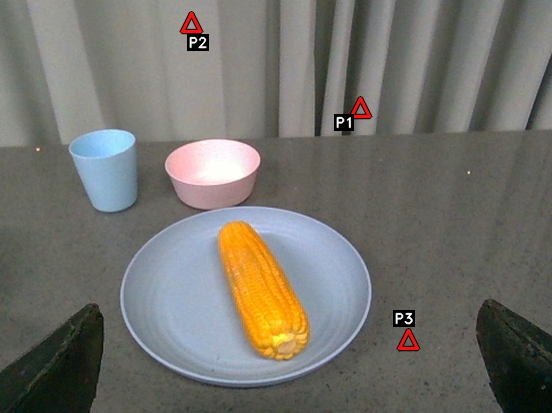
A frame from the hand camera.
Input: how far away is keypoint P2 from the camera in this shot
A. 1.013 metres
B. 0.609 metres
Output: B.
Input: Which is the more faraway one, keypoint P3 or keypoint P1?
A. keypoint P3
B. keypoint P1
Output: B.
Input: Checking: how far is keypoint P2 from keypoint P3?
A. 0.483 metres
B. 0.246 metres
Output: A.
